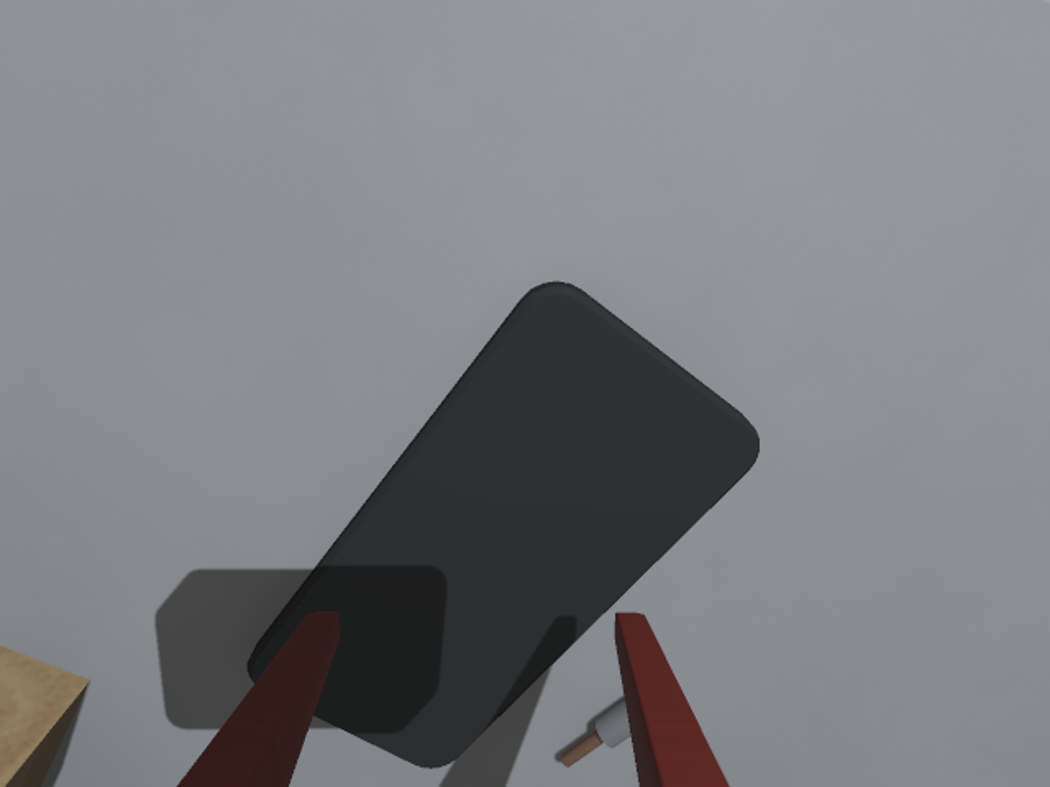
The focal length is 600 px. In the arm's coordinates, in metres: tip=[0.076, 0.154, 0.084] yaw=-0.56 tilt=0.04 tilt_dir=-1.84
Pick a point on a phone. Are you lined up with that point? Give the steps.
Phone: at (512, 525)
Going straight down, the gripper lands at: (483, 545)
Error right in the image: about 0.008 m
Error up in the image: about 0.006 m
Image right, in the arm's axes = (cos(yaw), sin(yaw)) = (cos(-0.56), sin(-0.56)) = (0.847, -0.531)
Image up, in the arm's axes = (-sin(yaw), cos(yaw)) = (0.531, 0.847)
Move = error right * image right + error up * image up = 0.008 * (0.847, -0.531) + 0.006 * (0.531, 0.847) = (0.010, 0.001) m
Goal = tip + move = (0.076, 0.154) + (0.010, 0.001) = (0.086, 0.155) m
Distance to move = sqrt(0.010^2 + 0.001^2) = 0.010 m
Lined up (within 0.02 m)? 0.010 < 0.02, so yes
